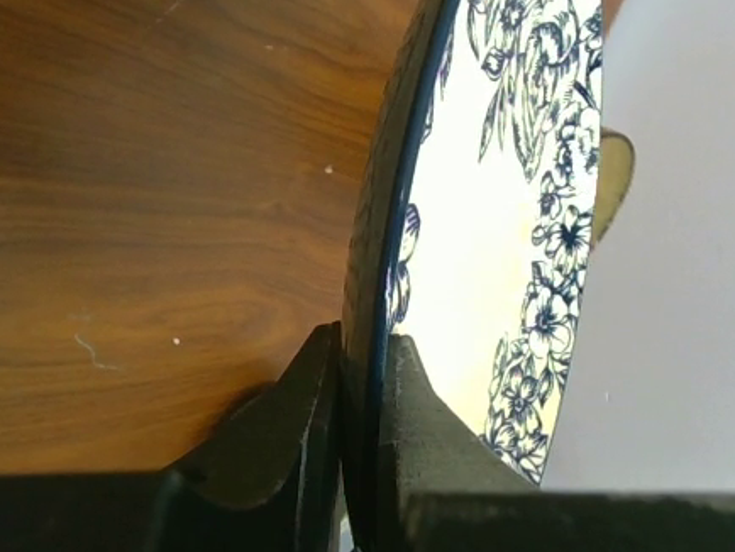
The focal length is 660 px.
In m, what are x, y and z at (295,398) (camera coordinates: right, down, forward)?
(-0.011, 0.019, 0.105)

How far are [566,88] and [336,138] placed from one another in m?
0.21

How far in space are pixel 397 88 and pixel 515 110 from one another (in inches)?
3.89

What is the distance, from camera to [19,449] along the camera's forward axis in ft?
1.11

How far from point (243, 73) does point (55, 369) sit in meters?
0.17

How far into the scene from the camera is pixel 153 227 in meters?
0.34

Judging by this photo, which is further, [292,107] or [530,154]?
[292,107]

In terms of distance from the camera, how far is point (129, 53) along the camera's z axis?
28.0 cm

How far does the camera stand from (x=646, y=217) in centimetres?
72.8

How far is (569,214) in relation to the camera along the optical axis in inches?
10.12

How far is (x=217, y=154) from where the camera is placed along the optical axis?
1.134ft

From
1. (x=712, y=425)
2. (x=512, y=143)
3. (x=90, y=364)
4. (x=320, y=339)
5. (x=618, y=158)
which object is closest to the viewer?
(x=320, y=339)

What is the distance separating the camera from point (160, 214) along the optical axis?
33.6cm

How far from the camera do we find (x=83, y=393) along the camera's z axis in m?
0.35

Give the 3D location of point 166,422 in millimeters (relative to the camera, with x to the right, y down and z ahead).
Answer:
(-123, 90, 420)

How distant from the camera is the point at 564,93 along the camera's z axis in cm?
22.9

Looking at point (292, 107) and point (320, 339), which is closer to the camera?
point (320, 339)

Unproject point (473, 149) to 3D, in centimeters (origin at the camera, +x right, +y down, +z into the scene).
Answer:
(3.0, -3.6, 18.5)

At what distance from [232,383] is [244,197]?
14.3cm

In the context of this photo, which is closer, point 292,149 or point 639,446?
point 292,149

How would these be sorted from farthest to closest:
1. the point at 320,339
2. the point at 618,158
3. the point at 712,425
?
the point at 712,425 > the point at 618,158 > the point at 320,339

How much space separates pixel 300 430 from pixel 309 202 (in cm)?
34.4

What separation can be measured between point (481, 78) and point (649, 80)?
652 mm
